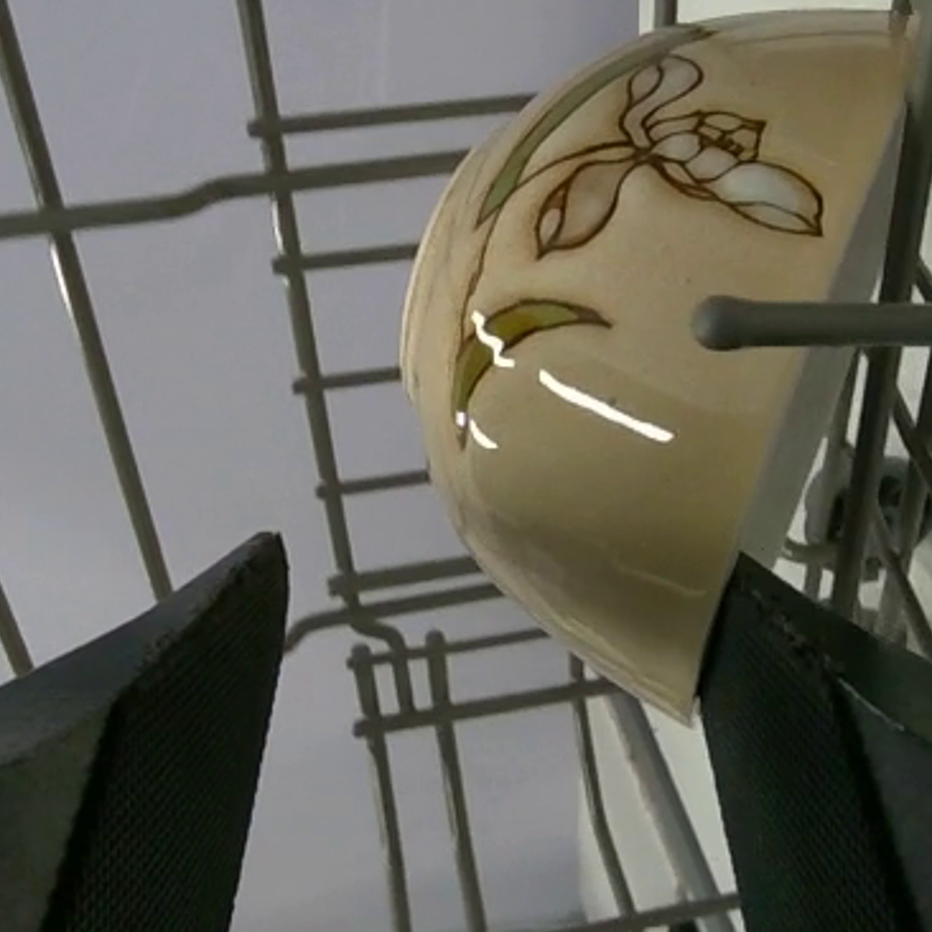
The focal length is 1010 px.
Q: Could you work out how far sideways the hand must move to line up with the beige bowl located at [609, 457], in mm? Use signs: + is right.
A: +14
